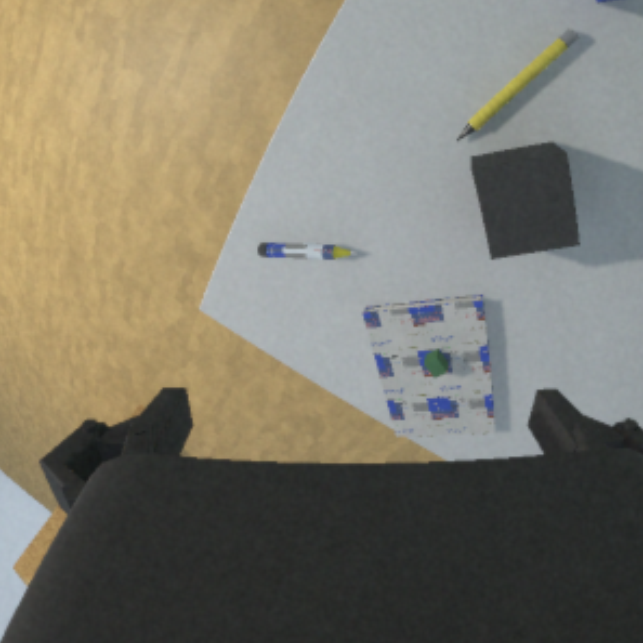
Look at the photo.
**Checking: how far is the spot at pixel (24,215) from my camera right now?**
1473 millimetres.

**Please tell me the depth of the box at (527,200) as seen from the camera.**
307 millimetres.

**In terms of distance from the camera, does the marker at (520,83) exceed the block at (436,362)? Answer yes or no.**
No.

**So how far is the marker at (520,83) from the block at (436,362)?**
286 millimetres.

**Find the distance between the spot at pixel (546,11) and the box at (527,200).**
171 millimetres.

